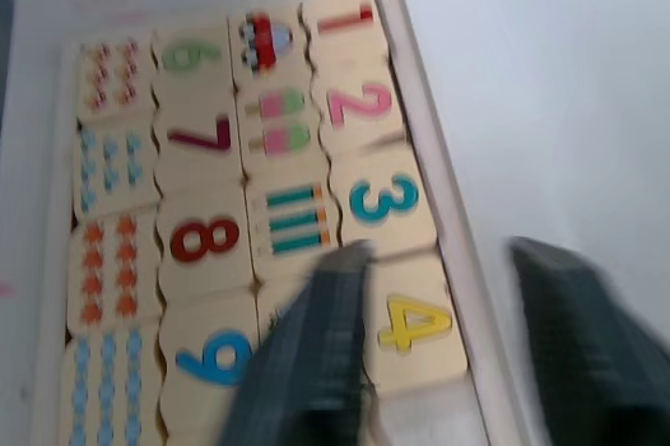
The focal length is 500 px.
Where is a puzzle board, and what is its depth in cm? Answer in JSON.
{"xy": [242, 143], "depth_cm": 16.5}
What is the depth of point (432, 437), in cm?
13.0
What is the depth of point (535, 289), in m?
0.083
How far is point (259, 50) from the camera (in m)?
0.180
